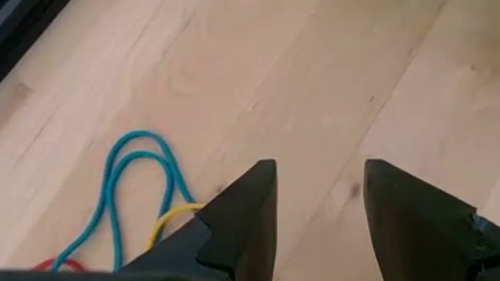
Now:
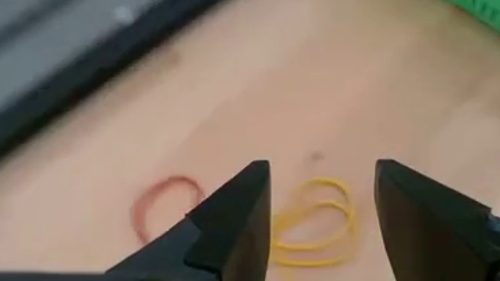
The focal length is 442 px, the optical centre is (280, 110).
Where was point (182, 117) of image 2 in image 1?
[39, 171]
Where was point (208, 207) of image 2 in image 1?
on the gripper
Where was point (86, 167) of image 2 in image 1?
out of view
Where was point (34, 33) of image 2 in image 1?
out of view
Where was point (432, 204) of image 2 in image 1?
on the gripper
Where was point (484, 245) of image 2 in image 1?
on the gripper
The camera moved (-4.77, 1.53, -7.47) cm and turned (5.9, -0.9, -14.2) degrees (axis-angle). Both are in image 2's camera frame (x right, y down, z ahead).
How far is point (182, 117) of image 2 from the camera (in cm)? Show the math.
In image 1: (39, 171)
Lens distortion: small
Without the rotation = (39, 171) rotated by (-5.9, 0.9, 14.2) degrees = (32, 156)
Disparity in x = 32 - 182 = -150 px
Pixels from centre = 32 - 280 = -248 px
Depth = (focal length × move right - pixels from centre × move ahead) / disparity = (442 × (-4.77) - (-248) × (-7.47)) / (-150) = (-2108.34 - 1852.56) / (-150) = -3960.9 / (-150) = 26.4 cm
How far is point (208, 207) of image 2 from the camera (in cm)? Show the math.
In image 1: it moves with the camera, so can't triangulate
Estimated depth ≈ 7.8 cm
